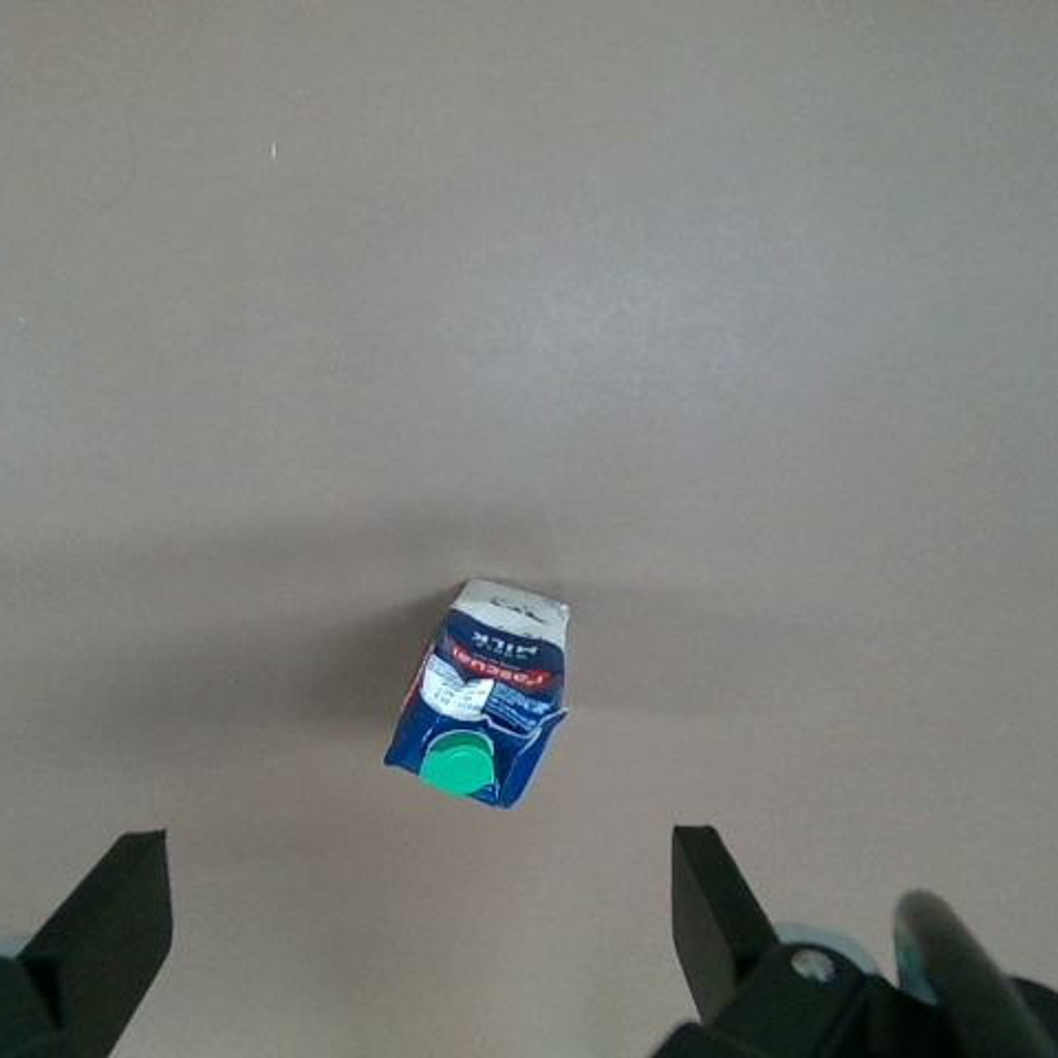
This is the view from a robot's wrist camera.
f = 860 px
### will need to grip the green cap, how wide is it
In m, please. No need to be exact. Number only.
0.03

### Please report the distance between the lens and the green cap. In m, please. No need to be exact. Number only.
0.40

